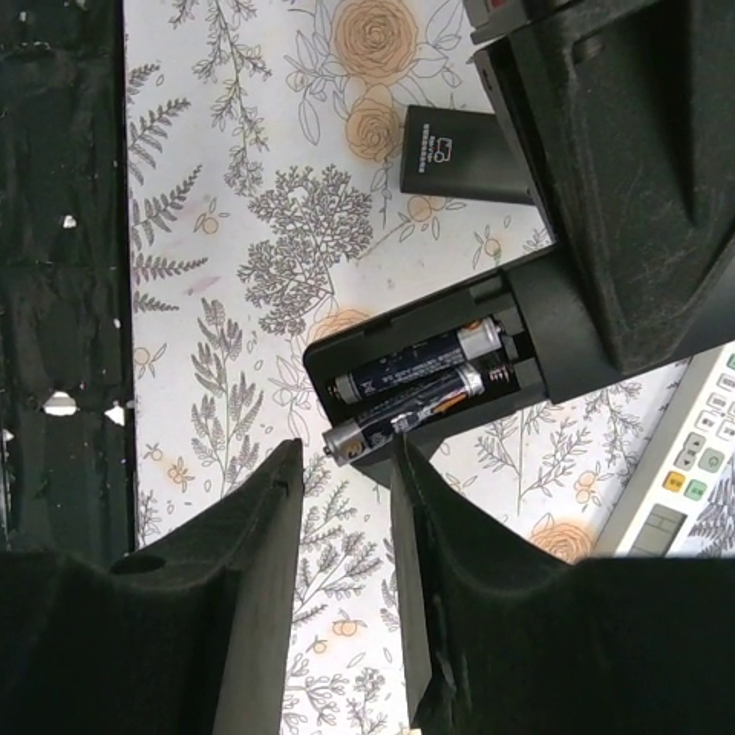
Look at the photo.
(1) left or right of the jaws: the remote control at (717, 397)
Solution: Right
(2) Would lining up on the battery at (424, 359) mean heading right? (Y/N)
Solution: Y
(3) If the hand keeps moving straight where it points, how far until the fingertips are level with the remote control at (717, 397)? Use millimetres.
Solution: About 109mm
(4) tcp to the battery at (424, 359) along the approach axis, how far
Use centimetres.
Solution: About 1.6cm
